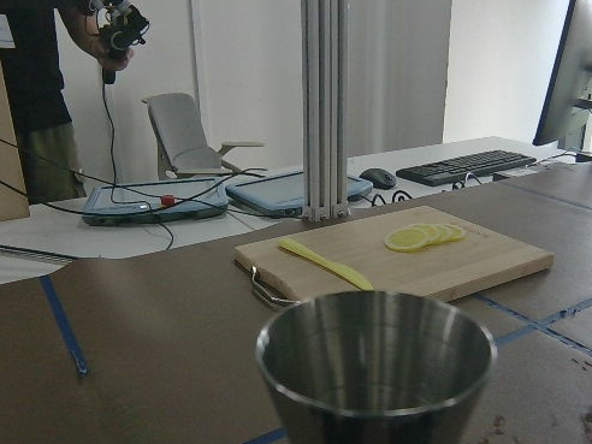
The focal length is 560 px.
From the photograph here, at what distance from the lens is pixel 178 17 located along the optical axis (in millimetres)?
2567

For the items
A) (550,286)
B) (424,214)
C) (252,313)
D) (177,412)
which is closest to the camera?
(177,412)

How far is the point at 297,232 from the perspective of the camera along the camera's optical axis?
2.503ft

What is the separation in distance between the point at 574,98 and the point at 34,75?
54.26 inches

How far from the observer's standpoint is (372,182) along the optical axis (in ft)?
4.60

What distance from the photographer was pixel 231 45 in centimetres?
272.4

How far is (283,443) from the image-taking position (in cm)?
40.7

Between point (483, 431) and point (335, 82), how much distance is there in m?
0.53

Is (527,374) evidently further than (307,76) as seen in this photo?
No

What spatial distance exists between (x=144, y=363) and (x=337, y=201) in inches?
16.56

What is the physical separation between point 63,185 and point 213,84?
1.27m

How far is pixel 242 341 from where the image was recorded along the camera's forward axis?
0.54 metres

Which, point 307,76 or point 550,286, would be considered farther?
point 307,76

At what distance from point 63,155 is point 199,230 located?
2.320ft

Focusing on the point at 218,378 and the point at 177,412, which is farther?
the point at 218,378

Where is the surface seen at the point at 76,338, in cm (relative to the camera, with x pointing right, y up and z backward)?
(-21.1, -11.3, -55.0)

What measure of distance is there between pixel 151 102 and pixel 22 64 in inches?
25.78

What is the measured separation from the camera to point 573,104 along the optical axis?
4.266 ft

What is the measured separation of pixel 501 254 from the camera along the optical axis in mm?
684

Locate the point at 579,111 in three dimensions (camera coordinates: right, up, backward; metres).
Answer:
(0.713, 0.279, -1.374)

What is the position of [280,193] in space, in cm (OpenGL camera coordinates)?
(-3.3, 6.5, -126.3)

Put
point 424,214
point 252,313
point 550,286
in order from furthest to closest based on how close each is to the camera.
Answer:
point 424,214 > point 550,286 > point 252,313

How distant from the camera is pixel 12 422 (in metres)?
0.44
